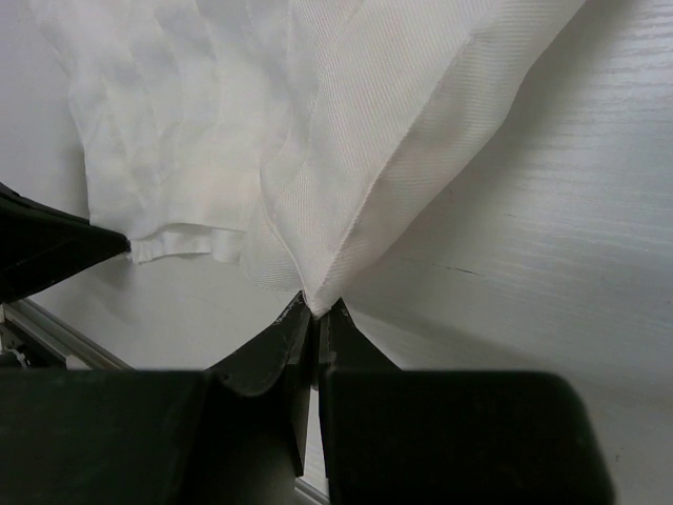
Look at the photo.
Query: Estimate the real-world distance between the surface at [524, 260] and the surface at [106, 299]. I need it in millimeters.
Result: About 353 mm
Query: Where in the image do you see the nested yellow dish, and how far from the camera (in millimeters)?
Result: Nested yellow dish not visible
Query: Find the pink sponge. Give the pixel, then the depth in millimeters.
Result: Not in the image
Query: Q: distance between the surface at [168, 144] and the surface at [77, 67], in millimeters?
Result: About 108 mm
